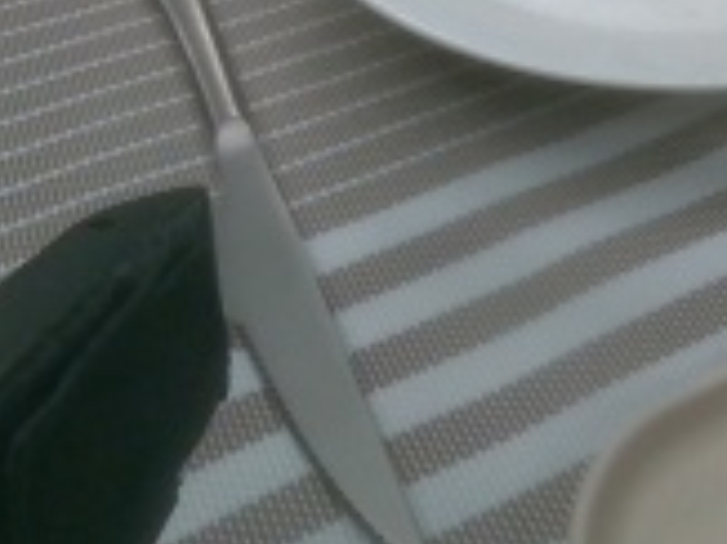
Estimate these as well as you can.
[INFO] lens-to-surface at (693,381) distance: 181 millimetres
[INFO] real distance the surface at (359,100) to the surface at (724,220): 100 millimetres
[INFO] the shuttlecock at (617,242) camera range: not found
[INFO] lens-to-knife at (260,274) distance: 225 millimetres
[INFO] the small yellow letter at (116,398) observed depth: not visible
